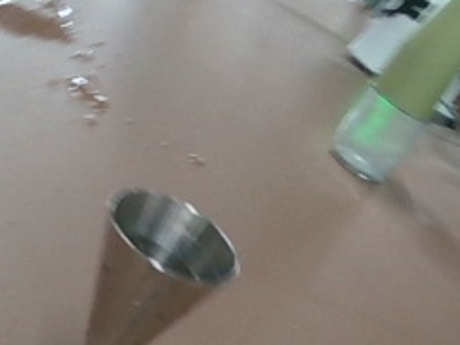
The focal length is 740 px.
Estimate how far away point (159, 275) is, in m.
0.228
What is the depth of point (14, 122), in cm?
49.0
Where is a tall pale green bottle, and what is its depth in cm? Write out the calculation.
Position in the image: (392, 109)
Opposite edges: (396, 55), (446, 90)
Apparent span = sqrt((446 - 396)**2 + (90 - 55)**2) = 61 px
True span ~ 6.3 cm
Distance = focal length * true span / apparent span = 740 * 6.3 / 61 = 76.4 cm
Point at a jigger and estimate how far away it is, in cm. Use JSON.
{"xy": [138, 309], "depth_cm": 23.9}
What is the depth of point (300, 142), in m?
0.783
